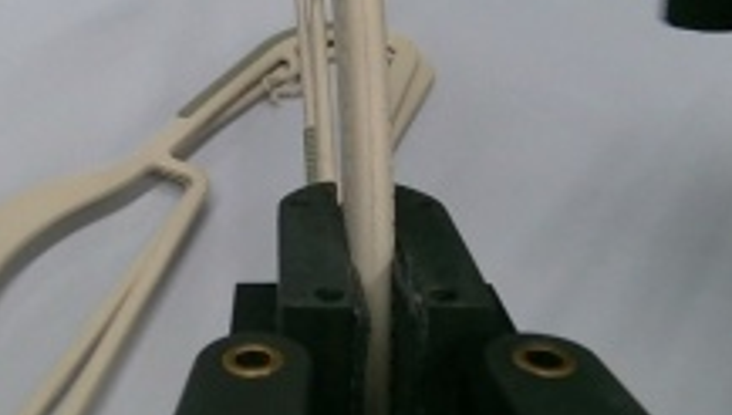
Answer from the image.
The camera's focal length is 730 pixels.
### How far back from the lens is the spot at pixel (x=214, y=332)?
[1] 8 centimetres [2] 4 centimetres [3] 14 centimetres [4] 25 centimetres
4

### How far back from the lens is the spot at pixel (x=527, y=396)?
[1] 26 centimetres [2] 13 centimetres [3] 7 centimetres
3

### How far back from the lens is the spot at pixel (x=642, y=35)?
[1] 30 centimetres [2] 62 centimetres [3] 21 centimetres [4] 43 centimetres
4

